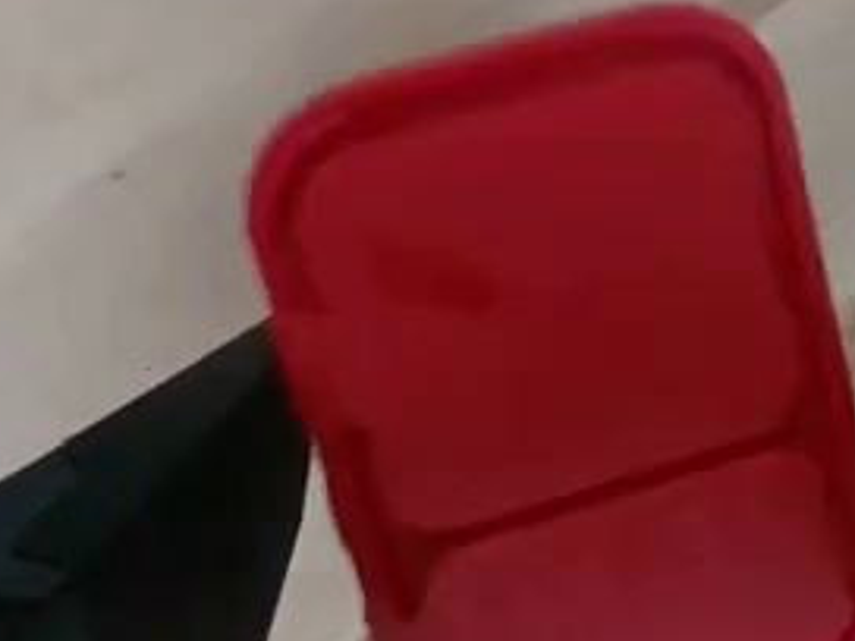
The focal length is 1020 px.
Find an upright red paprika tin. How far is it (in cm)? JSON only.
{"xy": [567, 372], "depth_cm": 8.1}
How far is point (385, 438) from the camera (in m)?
0.08
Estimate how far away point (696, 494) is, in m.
0.08
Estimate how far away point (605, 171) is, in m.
0.08
